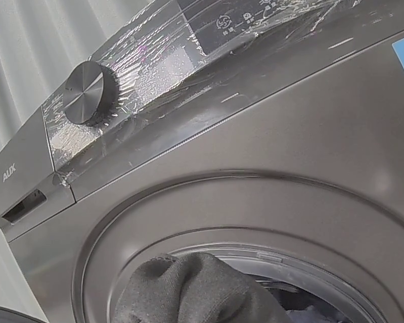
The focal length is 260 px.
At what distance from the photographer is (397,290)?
0.18m

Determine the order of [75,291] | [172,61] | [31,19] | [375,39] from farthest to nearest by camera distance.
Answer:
[31,19] > [75,291] > [172,61] > [375,39]

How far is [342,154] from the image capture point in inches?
6.80

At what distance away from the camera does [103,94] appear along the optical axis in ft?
0.68

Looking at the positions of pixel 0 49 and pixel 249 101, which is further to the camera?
pixel 0 49

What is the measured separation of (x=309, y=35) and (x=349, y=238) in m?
0.15

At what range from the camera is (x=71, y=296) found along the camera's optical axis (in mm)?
300

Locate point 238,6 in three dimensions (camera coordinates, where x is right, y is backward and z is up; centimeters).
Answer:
(2.7, -17.6, 11.1)

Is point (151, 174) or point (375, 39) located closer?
point (375, 39)

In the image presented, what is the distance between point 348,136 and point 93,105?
19.8cm

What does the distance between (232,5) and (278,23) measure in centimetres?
3.9

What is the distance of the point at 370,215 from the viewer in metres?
0.17

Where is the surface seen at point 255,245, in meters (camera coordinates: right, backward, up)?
(0.046, -0.214, -0.070)

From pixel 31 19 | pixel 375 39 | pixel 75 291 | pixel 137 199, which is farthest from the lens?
pixel 31 19

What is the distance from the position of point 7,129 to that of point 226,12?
4.006 feet

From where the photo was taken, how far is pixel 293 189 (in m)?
0.19

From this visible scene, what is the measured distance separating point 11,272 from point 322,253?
5.170ft

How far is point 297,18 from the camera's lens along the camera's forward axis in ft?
0.53

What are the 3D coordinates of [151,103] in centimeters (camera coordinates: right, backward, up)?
(-4.0, -20.5, 4.6)

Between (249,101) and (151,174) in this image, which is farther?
(151,174)

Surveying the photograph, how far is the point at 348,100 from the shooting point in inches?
6.53

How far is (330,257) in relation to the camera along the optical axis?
7.64 inches

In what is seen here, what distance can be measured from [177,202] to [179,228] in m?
0.03
